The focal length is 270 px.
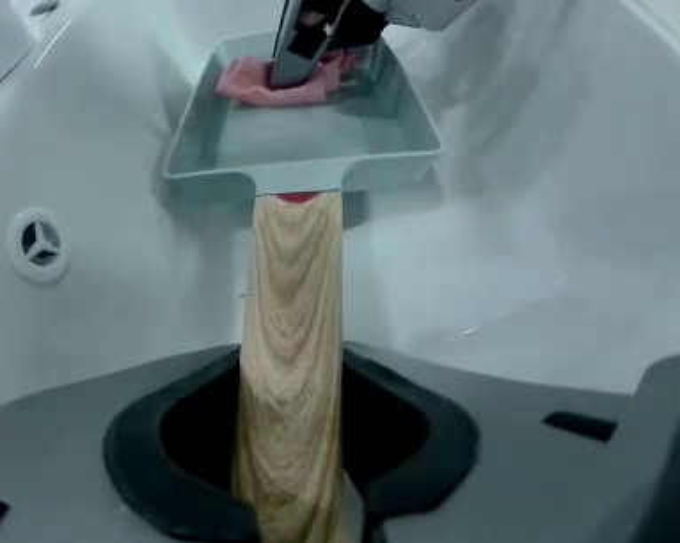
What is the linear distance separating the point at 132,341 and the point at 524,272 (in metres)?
0.245

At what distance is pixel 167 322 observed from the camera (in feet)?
0.415

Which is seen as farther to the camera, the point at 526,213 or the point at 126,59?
the point at 526,213

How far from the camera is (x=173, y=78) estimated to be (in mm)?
160

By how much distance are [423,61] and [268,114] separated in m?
0.186

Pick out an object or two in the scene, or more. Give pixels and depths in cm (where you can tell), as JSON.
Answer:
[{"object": "wooden handle", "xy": [293, 329]}, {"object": "pan", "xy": [400, 135], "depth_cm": 18.0}, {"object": "white sink", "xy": [570, 256]}]

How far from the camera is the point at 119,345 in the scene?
93 mm

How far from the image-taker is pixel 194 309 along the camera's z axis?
0.148 meters

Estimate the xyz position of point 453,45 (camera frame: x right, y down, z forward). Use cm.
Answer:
(12.3, -20.9, 19.9)

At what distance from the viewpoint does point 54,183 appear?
0.065m

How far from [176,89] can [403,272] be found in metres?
0.238

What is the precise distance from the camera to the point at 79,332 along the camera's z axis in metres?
0.073

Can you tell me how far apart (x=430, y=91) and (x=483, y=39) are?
0.075 m

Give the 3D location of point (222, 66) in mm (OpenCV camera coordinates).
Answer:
(-114, -207, 202)

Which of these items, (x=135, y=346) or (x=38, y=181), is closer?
(x=38, y=181)

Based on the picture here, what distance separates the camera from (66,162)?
70mm

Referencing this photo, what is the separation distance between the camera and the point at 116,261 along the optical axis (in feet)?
0.321

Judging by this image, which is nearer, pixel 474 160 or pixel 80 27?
pixel 80 27
